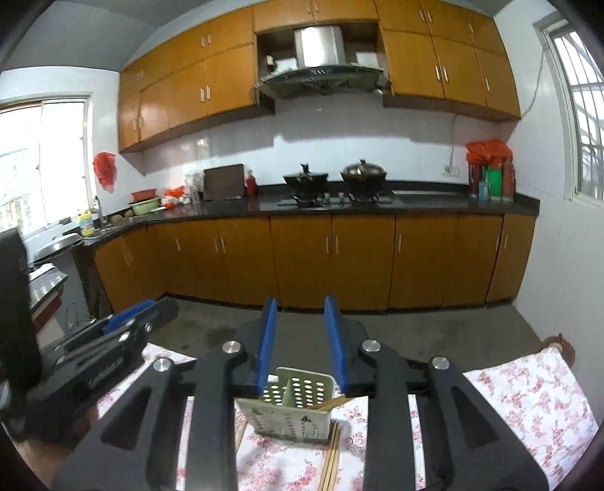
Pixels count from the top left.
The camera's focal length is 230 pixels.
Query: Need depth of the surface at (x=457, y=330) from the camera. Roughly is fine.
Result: 122 cm.
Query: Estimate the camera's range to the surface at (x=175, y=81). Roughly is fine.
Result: 138 cm.
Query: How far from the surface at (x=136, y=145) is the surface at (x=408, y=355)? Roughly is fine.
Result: 286 cm.
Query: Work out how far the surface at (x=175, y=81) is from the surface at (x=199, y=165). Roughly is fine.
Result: 89 cm.
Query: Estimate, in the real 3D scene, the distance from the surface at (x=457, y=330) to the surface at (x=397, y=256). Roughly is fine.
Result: 68 cm.
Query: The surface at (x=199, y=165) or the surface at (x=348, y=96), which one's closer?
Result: The surface at (x=348, y=96).
